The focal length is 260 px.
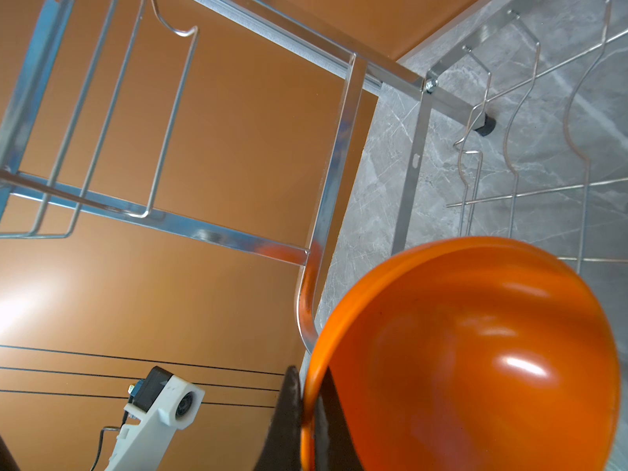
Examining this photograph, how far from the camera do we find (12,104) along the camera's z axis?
0.130 meters

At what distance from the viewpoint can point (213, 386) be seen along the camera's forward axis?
1.780 feet

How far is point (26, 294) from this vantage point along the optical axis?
1.385 feet

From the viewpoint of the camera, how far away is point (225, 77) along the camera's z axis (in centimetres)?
46.5

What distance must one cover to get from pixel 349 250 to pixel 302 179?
0.176m

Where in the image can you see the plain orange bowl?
[470, 354]

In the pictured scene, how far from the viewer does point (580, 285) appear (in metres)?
0.095

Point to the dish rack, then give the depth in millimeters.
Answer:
[328, 204], 198 millimeters

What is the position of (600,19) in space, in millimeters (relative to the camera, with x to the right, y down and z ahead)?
(207, -146, 192)

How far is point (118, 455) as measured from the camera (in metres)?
0.207

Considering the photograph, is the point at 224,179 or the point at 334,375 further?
the point at 224,179

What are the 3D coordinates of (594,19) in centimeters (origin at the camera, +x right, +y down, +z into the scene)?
(20.6, -14.9, 19.5)

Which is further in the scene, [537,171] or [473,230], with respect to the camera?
[473,230]

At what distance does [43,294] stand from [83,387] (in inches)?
6.81

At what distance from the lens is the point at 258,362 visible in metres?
0.564

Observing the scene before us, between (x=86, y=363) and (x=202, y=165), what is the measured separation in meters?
0.387

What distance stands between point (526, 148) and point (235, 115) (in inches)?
17.18

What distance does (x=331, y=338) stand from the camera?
0.249ft

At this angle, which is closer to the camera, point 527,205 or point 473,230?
point 527,205
